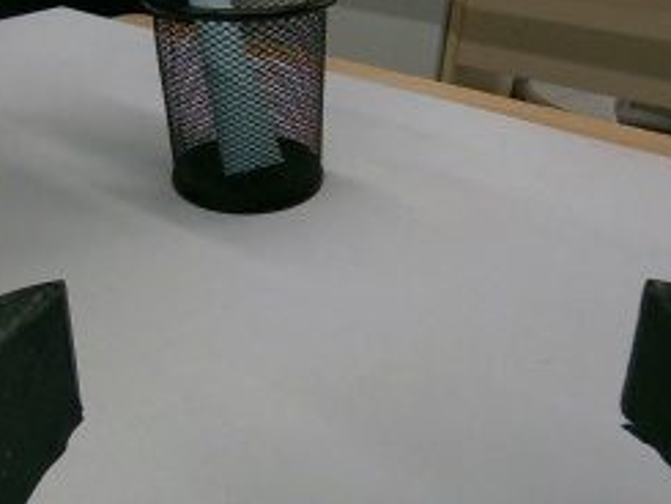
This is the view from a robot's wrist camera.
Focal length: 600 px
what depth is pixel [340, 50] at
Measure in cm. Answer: 164.0 cm.
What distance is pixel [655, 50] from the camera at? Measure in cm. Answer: Estimated at 128.3 cm.
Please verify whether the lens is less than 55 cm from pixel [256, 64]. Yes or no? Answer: yes
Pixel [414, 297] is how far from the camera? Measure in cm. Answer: Roughly 25.1 cm from the viewpoint.
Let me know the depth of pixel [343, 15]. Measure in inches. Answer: Depth: 62.3 in.
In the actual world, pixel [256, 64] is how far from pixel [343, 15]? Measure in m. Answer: My estimate is 1.432 m.
